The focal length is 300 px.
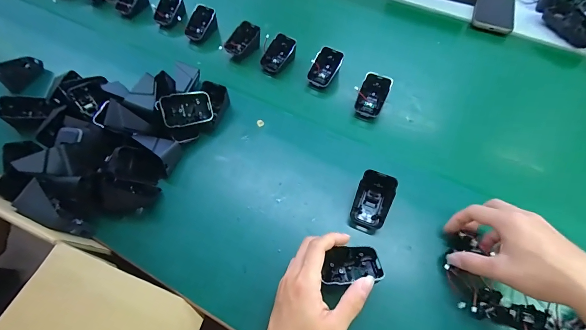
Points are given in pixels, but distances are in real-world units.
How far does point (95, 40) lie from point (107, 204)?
1.803ft

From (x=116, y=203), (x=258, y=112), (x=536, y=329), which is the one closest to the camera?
(x=536, y=329)

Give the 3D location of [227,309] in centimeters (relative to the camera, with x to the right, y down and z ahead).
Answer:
(-7.7, 17.1, 35.4)

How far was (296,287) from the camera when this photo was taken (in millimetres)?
292

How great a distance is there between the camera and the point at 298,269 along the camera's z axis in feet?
1.006

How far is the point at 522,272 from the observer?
0.273 m

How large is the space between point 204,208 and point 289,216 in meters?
0.116

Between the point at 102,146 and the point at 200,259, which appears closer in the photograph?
the point at 200,259

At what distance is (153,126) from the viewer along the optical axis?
0.445m

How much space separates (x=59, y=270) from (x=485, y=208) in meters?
0.441

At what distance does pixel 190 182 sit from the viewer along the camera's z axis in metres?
0.421

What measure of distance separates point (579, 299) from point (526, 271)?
1.48 inches

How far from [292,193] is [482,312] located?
0.844ft

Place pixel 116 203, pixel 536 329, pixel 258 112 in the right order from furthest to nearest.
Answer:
pixel 258 112 > pixel 116 203 > pixel 536 329

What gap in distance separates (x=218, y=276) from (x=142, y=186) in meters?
0.162

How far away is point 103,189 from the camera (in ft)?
1.297

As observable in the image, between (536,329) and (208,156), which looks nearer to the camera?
(536,329)

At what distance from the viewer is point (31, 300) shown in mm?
278

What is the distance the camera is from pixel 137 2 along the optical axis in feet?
1.976

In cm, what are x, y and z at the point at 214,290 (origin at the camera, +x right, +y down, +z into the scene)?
(-9.5, 15.3, 36.6)

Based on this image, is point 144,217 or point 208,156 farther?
point 208,156

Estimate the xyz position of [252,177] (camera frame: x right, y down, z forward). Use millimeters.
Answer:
(-58, 18, 428)

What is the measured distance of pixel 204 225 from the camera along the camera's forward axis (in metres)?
0.397
